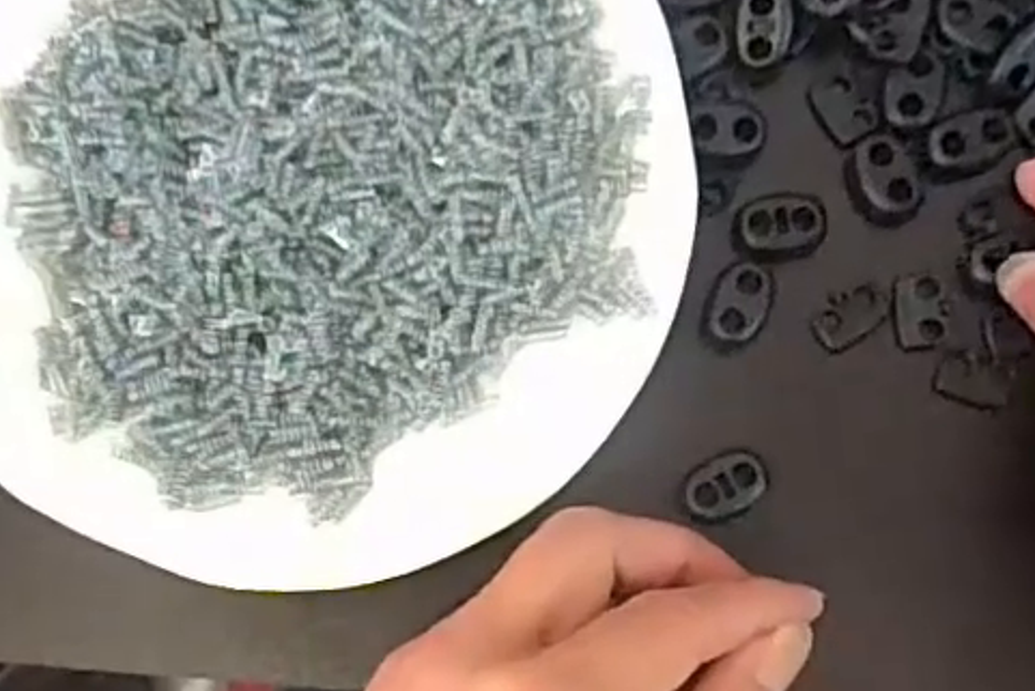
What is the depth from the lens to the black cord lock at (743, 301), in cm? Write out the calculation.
Edges: (738, 263), (738, 348)
Actual size across the line of sight ≈ 2.1 cm
Size in pixels = 348 − 263 = 85 px
Focal length ≈ 1210 px
Depth = focal length × actual size / size in pixels = 1210 × 2.1 / 85 = 29.9 cm
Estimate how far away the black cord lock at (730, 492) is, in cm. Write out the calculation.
Edges: (682, 488), (768, 488)
Actual size across the line of sight ≈ 2.0 cm
Size in pixels = 768 − 682 = 86 px
Depth = focal length × actual size / size in pixels = 1210 × 2.0 / 86 = 28.1 cm
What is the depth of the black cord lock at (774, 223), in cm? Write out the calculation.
Edges: (732, 227), (827, 227)
Actual size across the line of sight ≈ 2.3 cm
Size in pixels = 827 − 732 = 95 px
Depth = focal length × actual size / size in pixels = 1210 × 2.3 / 95 = 29.3 cm
